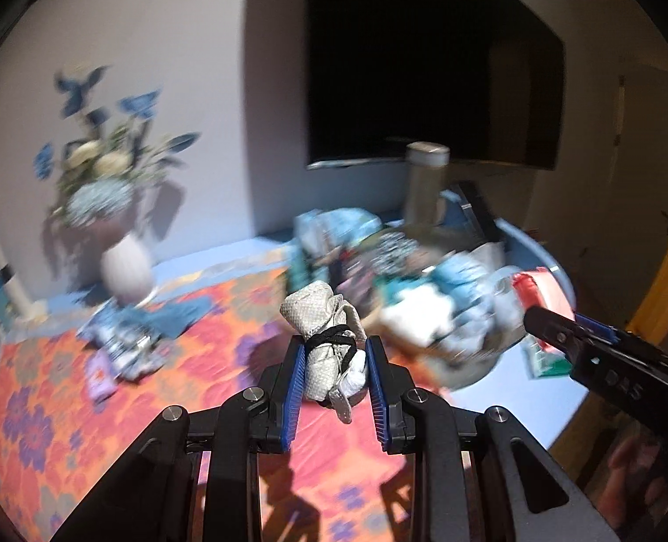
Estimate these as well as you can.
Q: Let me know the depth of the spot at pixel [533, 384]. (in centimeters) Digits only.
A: 26.1
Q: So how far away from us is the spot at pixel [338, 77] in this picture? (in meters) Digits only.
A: 0.340
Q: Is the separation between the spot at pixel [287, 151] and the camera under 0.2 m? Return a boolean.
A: False
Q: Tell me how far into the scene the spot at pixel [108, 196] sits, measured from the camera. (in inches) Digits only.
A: 10.1
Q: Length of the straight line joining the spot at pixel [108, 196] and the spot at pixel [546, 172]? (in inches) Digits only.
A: 58.7
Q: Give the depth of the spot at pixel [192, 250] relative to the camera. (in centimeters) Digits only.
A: 50.5
